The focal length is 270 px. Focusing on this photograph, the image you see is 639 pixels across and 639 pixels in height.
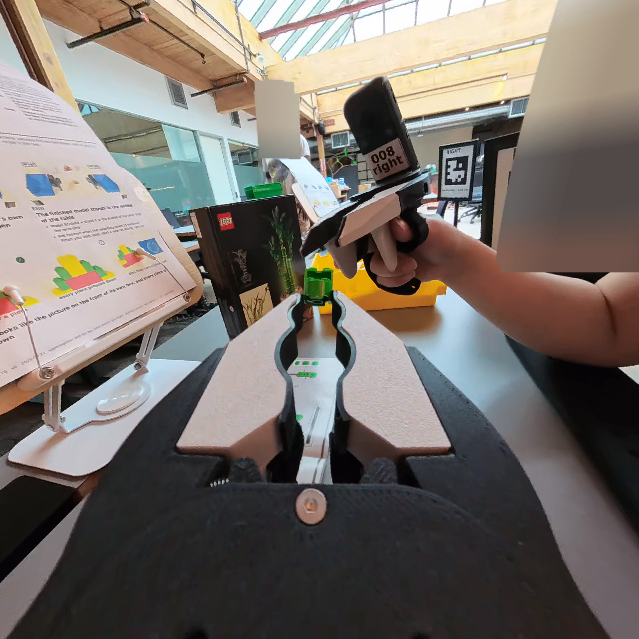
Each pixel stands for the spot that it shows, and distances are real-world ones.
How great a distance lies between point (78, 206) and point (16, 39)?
3301 millimetres

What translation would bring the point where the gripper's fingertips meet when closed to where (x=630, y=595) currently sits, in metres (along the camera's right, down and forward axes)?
(0.207, 0.197, 0.025)

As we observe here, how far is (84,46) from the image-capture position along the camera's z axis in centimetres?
355.0

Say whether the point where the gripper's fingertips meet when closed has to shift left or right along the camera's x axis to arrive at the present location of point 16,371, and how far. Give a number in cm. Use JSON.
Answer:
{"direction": "left", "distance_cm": 27.4}

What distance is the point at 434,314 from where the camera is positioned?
0.570m

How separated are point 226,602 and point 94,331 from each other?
0.362 metres

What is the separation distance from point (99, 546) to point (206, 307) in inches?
107.78

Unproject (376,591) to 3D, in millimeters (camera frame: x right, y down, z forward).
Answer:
(9, 41, 41)

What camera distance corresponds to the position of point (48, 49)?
6.977ft

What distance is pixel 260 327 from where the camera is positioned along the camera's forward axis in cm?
10.5

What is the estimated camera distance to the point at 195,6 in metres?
3.702

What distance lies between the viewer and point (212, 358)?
9.0 centimetres

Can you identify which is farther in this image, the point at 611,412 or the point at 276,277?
the point at 276,277

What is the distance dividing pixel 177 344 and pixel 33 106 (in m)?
0.409

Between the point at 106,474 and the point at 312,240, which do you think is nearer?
the point at 106,474

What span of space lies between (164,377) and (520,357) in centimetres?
57.2

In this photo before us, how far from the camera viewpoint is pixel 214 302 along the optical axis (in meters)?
2.787

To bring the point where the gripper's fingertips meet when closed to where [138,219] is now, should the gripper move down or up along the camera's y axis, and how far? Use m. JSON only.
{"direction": "up", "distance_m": 0.136}

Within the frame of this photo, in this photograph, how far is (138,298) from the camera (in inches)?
14.31

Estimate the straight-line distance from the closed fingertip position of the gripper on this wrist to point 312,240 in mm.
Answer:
65

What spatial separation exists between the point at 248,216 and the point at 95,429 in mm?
386

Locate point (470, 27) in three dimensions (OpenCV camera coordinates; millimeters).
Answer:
(2513, -4851, 4453)

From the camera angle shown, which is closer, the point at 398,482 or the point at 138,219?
the point at 398,482

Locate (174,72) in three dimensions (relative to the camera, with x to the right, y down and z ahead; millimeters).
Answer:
(-2654, -4535, 4920)

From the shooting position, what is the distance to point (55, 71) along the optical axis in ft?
7.123

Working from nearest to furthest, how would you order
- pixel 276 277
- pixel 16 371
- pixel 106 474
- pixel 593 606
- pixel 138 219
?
pixel 106 474
pixel 593 606
pixel 16 371
pixel 138 219
pixel 276 277

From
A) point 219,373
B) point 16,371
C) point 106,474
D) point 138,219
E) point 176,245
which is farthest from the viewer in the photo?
point 176,245
